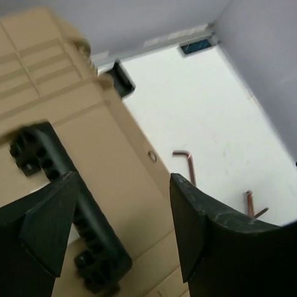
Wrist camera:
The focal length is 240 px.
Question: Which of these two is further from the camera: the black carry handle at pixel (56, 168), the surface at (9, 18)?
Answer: That would be the surface at (9, 18).

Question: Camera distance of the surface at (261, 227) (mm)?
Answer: Maybe 67 mm.

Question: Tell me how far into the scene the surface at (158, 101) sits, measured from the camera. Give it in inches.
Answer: Approximately 21.4 in.

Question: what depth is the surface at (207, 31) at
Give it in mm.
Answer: 679 mm from the camera.

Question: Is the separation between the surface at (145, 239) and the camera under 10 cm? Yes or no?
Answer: No

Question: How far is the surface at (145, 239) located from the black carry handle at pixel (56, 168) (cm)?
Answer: Best guess: 10.5 cm.

